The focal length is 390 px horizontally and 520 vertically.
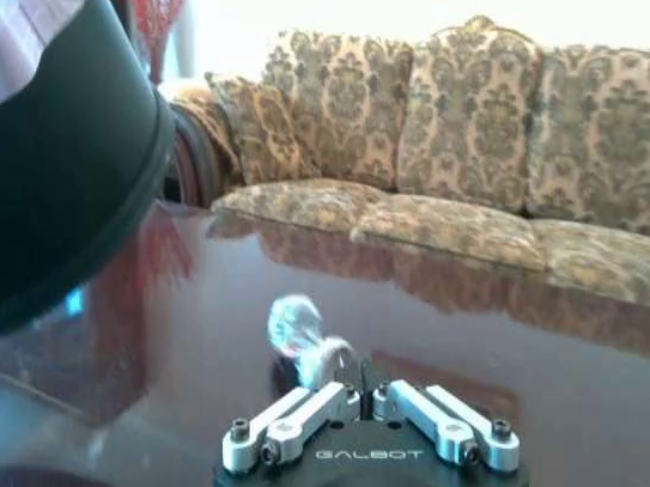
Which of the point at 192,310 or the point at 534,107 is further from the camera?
the point at 534,107

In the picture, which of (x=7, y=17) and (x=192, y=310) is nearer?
(x=7, y=17)

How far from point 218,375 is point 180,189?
4.111 ft

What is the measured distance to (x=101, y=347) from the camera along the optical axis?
444 mm

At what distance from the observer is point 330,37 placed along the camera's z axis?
1.850 metres

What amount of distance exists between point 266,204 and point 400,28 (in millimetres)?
1137

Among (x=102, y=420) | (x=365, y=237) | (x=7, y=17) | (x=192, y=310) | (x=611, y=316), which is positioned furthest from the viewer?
(x=365, y=237)

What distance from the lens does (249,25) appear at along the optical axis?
231.3 cm

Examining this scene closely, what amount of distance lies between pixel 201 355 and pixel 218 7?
2.308 m

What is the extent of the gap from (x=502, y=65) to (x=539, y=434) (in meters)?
1.517

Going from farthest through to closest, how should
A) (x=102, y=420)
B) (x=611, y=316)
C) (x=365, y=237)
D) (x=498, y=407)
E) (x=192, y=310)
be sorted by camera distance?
(x=365, y=237)
(x=611, y=316)
(x=192, y=310)
(x=498, y=407)
(x=102, y=420)

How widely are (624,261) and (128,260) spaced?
1.223 m

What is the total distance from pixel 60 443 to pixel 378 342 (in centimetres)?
33.3

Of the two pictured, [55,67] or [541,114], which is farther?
[541,114]

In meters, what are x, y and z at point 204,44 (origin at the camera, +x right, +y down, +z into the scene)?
(-0.747, -0.923, 2.446)

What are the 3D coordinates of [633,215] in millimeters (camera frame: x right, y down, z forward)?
(1158, -77, 1415)

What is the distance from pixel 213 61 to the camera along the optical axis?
242.8cm

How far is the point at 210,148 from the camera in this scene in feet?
4.808

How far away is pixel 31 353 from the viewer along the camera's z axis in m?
0.429

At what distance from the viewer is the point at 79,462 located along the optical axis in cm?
30.5

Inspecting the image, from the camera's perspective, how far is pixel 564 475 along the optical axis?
1.056ft

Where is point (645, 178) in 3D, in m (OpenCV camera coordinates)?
(1.187, -0.179, 1.397)

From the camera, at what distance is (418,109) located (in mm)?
1723
